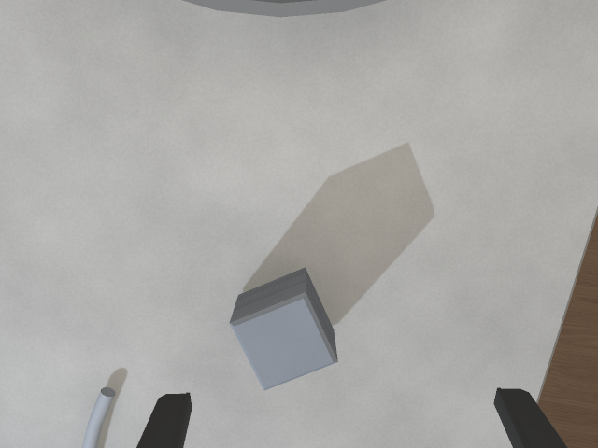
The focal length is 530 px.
Tell me the distance between the point at (207, 56) and the cube at (284, 329). (Unit: cm) Use a full sentence.
The estimated distance from the cube at (284, 329) to the point at (207, 56) is 9.5 cm.
Let me know whether the cube at (284, 329) is farther from the camera than 7 cm. (yes/no)
Yes
Can you tell if the point at (207, 56) is closer to the camera than the point at (309, 425)? (yes/no)
Yes
How far from the camera would you say the point at (559, 309) is? (Unit: cm) Use a full sentence.
From the viewpoint of this photo, the point at (559, 309) is 19.8 cm away.
Please determine how far apart the point at (309, 425) and the point at (535, 124) are. (Unit: cm) Use a full sentence.
Measured in 3D, the distance from the point at (309, 425) to the point at (535, 124) is 14.1 cm.
Taking depth into account, what's the distance between the point at (559, 309) and the point at (47, 99)? (Unit: cm) Use a full sentence.
The point at (559, 309) and the point at (47, 99) are 19.9 cm apart.
Is the point at (47, 99) less than 9 cm from the camera? (yes/no)
No
distance from camera to the point at (540, 157)? (Unit: cm) Use a full sentence.
From the viewpoint of this photo, the point at (540, 157) is 18.5 cm away.
